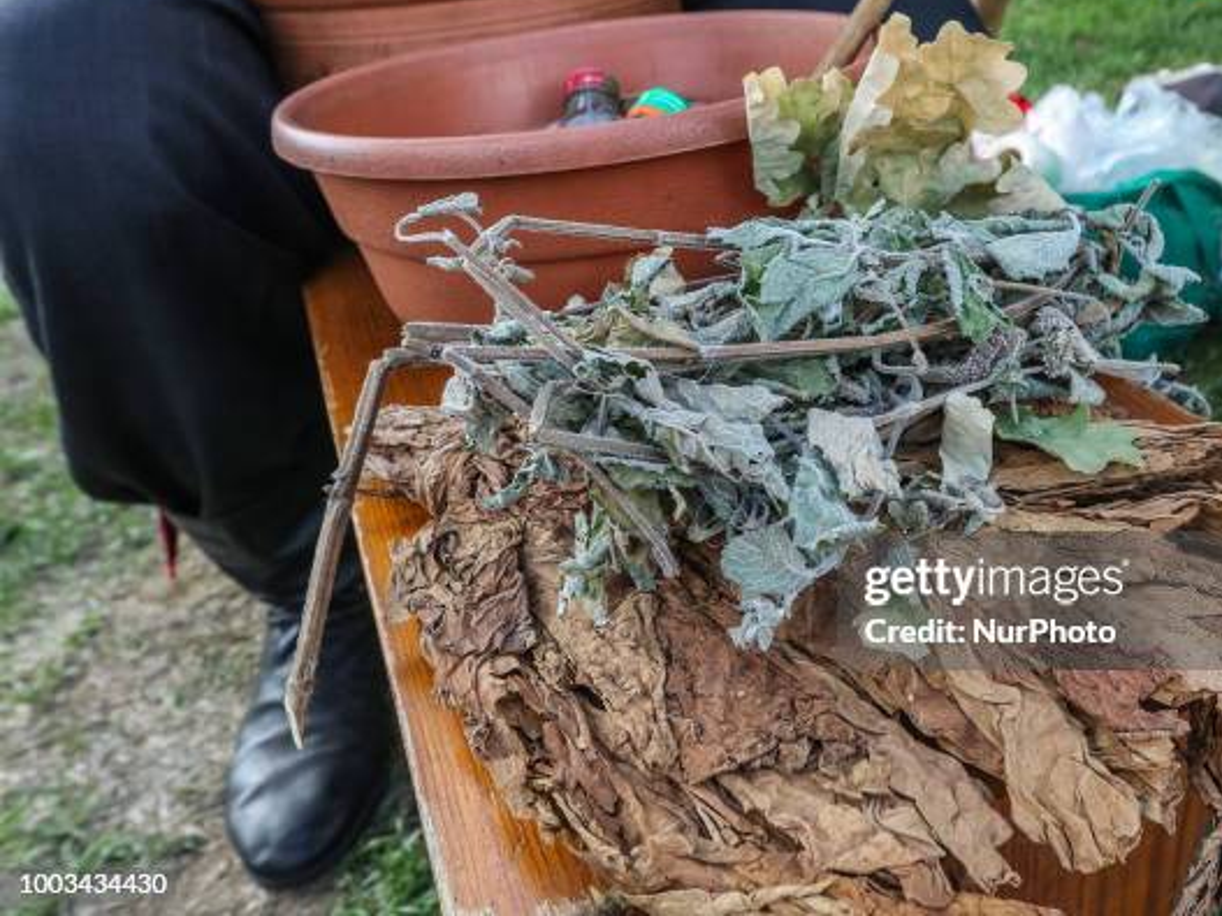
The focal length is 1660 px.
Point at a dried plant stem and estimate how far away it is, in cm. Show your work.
Position in the image: (337, 534)
Opposite edges: (295, 738), (393, 349)
Apparent span = sqrt((393 - 295)^2 + (738 - 349)^2) = 401 px
Physical span ≈ 16.2 cm
Depth = focal length * physical span / apparent span = 1660 * 16.2 / 401 = 67.1 cm
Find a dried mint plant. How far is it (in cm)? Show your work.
Position in the image: (817, 337)
Opposite edges: (358, 455), (1151, 219)
Apparent span = sqrt((1151 - 358)^2 + (455 - 219)^2) = 827 px
Physical span ≈ 34.4 cm
Depth = focal length * physical span / apparent span = 1660 * 34.4 / 827 = 69.0 cm
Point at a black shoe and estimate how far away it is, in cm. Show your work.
Position in the image: (330, 764)
Opposite edges: (277, 887), (351, 604)
Apparent span = sqrt((351 - 277)^2 + (887 - 604)^2) = 293 px
Physical span ≈ 21.2 cm
Depth = focal length * physical span / apparent span = 1660 * 21.2 / 293 = 120.1 cm
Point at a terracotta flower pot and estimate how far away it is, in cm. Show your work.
Position in the image: (534, 161)
Opposite edges: (325, 188), (840, 26)
Apparent span = sqrt((840 - 325)^2 + (188 - 26)^2) = 540 px
Physical span ≈ 28.4 cm
Depth = focal length * physical span / apparent span = 1660 * 28.4 / 540 = 87.3 cm
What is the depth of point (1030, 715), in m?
0.642
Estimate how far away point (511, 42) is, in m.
1.042
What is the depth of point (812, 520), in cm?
62.8
